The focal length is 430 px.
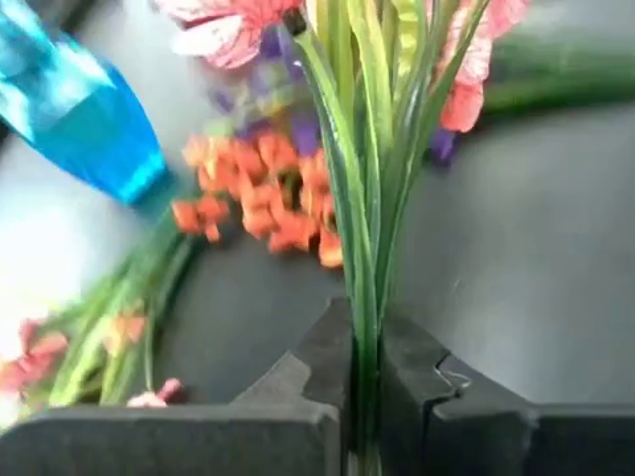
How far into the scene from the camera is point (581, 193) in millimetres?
255

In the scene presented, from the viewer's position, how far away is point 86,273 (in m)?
0.301

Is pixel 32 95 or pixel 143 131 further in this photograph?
pixel 143 131

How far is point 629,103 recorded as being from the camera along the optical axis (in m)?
0.276

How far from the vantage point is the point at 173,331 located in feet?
0.874

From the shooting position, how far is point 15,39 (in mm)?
225

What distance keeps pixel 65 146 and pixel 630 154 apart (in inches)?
13.44

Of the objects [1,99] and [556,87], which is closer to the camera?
[1,99]

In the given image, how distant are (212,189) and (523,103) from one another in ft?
0.715

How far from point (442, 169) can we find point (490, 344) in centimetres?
11.5

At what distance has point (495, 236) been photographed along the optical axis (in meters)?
0.253

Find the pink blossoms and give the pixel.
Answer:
[472, 53]

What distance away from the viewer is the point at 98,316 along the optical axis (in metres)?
0.256

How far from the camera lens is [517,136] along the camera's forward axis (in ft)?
0.922

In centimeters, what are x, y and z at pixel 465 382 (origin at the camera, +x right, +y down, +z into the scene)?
(2.2, 2.2, 6.4)

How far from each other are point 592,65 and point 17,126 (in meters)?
0.364

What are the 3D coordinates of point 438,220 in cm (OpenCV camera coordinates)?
(7.5, -1.1, 26.6)
